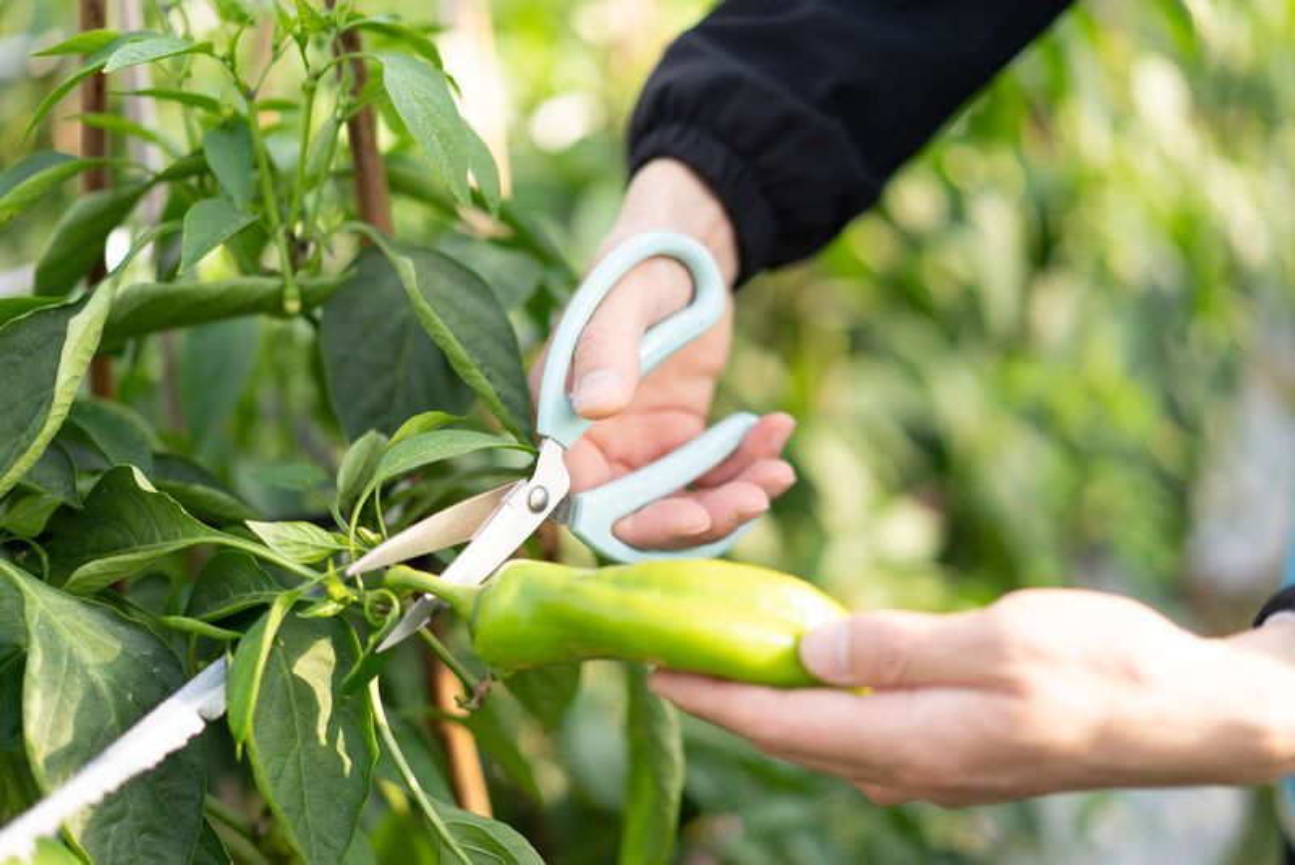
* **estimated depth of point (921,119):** 1.054 metres
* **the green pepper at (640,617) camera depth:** 0.668 metres
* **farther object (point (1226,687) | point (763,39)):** point (763,39)
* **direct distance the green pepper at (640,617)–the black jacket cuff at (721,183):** 0.361 metres
